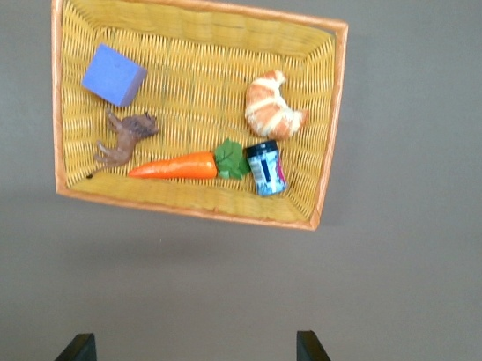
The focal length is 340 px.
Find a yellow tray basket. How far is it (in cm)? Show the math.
Position in the image: (68, 106)
Edge pixels: (53, 91), (336, 125)
Apparent size = √((336 - 53)² + (125 - 91)²) = 285 px
Real size ≈ 38.7 cm
Depth = focal length × real size / apparent size = 340 × 38.7 / 285 = 46.2 cm
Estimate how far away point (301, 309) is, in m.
0.588
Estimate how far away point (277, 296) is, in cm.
58.4
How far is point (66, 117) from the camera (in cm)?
48.1
